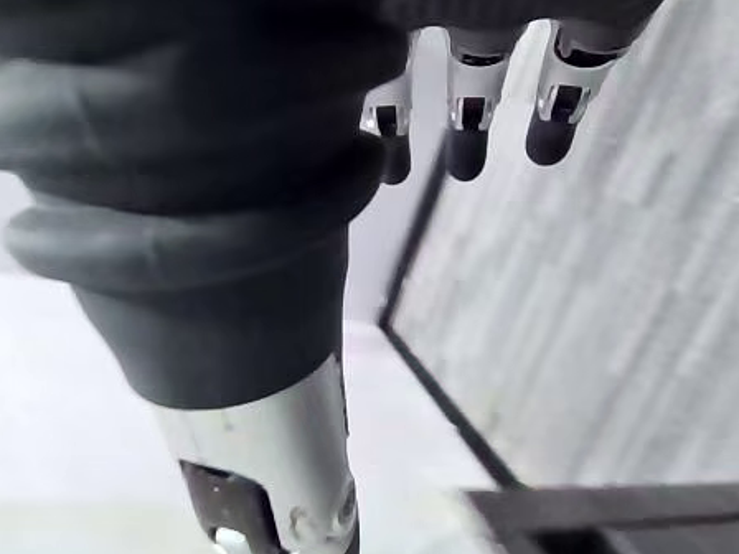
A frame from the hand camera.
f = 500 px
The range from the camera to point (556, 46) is 120 mm.
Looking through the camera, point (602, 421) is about 779 mm away.
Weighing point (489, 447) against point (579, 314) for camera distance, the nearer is point (579, 314).
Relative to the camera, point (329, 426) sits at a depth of 74 mm.
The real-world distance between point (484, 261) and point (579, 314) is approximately 278 mm.
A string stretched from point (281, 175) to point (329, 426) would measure 39 mm.
